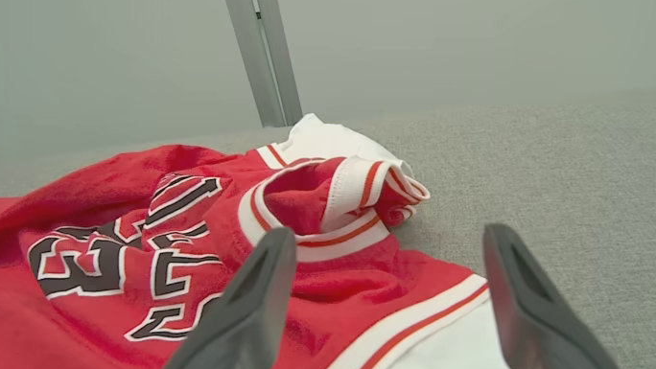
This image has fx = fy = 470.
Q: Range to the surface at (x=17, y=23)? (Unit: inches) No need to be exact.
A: 30 inches
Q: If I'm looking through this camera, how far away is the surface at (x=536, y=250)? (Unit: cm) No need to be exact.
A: 26 centimetres
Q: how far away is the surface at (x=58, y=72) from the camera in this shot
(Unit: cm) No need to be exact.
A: 81 centimetres
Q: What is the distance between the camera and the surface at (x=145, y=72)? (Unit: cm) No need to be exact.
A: 80 centimetres
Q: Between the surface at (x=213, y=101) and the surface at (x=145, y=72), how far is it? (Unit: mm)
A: 113 millimetres
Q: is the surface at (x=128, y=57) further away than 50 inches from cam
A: No
